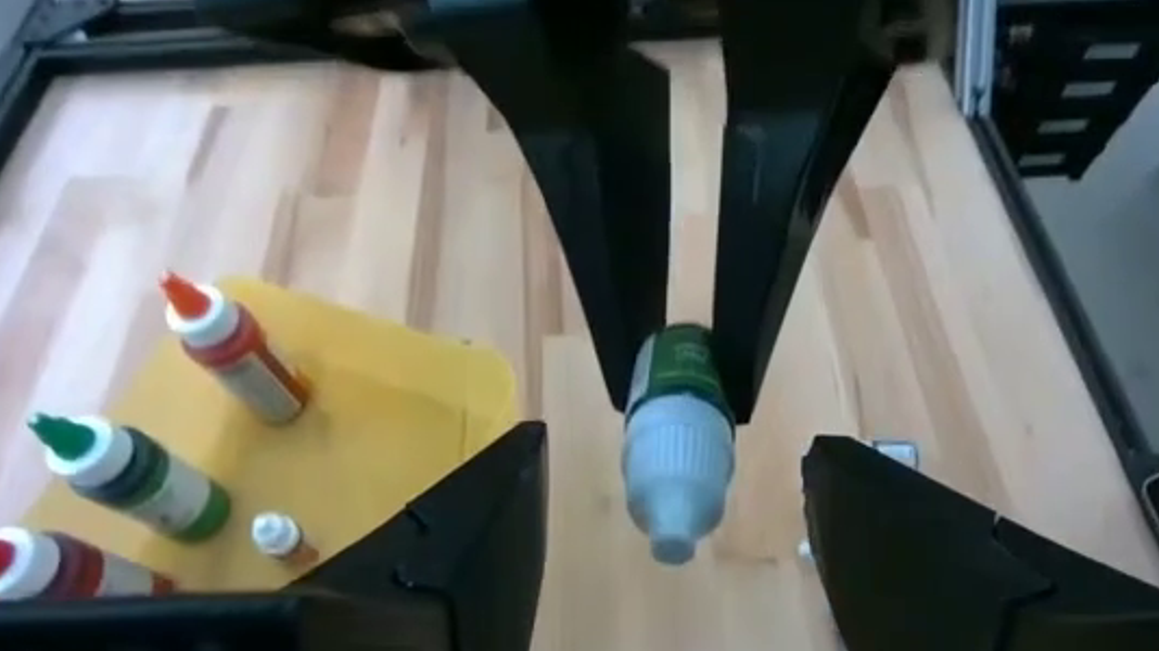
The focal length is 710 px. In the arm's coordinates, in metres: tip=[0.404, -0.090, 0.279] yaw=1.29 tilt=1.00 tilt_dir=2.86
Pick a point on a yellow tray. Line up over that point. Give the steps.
Yellow tray: at (413, 402)
Going straight down, the gripper lands at: (685, 456)
Error right in the picture ≈ -0.133 m
Error up in the picture ≈ 0.164 m
Picture right, in the arm's axes = (cos(yaw), sin(yaw)) = (cos(1.29), sin(1.29)) = (0.277, 0.961)
Picture up, in the arm's axes = (-sin(yaw), cos(yaw)) = (-0.961, 0.277)
Move = error right · picture right + error up · picture up = -0.133 · (0.277, 0.961) + 0.164 · (-0.961, 0.277) = (-0.194, -0.082) m
New position = tip + move = (0.404, -0.090) + (-0.194, -0.082) = (0.210, -0.172) m
Distance to move = √((-0.194)² + (-0.082)²) = 0.211 m
Already lined up (within 0.02 m)? 0.211 ≥ 0.02, so no
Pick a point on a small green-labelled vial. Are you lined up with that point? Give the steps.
Small green-labelled vial: at (116, 465)
Going straight down, the gripper lands at: (685, 456)
Error right in the picture ≈ -0.229 m
Error up in the picture ≈ 0.084 m
Picture right, in the arm's axes = (cos(yaw), sin(yaw)) = (cos(1.29), sin(1.29)) = (0.277, 0.961)
Picture up, in the arm's axes = (-sin(yaw), cos(yaw)) = (-0.961, 0.277)
Move = error right · picture right + error up · picture up = -0.229 · (0.277, 0.961) + 0.084 · (-0.961, 0.277) = (-0.144, -0.197) m
New position = tip + move = (0.404, -0.090) + (-0.144, -0.197) = (0.260, -0.287) m
Distance to move = √((-0.144)² + (-0.197)²) = 0.244 m
Lined up (within 0.02 m)? 0.244 ≥ 0.02, so no
